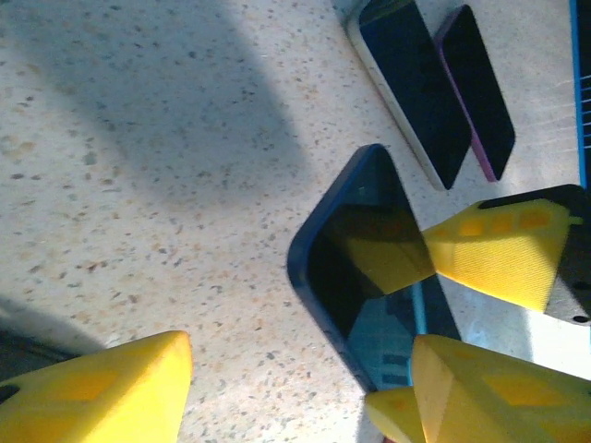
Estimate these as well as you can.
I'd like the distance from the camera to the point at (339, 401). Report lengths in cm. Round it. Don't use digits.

twenty-one centimetres

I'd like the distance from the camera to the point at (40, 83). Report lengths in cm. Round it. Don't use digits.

twelve centimetres

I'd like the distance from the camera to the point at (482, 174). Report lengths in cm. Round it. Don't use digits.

thirty-three centimetres

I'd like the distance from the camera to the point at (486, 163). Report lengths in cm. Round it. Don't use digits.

thirty-two centimetres

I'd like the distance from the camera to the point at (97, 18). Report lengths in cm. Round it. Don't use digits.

thirteen centimetres

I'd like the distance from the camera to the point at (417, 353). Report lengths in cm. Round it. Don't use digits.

nine centimetres

